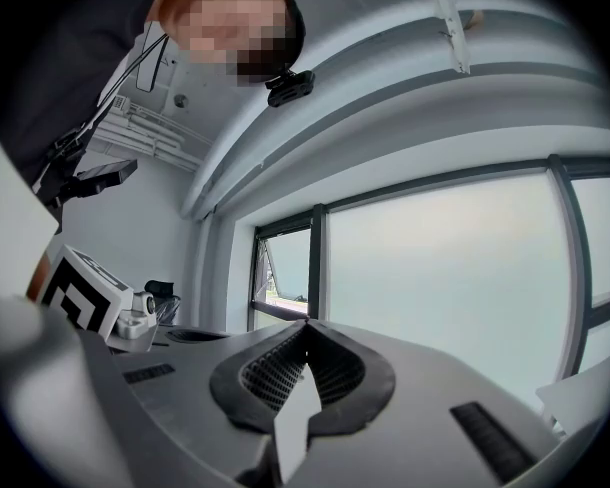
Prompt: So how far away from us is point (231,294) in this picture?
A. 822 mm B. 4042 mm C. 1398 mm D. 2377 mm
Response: C

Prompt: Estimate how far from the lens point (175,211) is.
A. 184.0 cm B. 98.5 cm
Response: A

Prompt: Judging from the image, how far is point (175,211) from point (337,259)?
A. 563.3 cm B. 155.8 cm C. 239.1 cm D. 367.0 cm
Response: C

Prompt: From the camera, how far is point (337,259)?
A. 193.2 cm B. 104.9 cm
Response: B

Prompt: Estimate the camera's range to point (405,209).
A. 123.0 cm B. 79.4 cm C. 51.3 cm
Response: B

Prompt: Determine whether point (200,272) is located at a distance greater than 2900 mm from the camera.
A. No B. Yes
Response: A

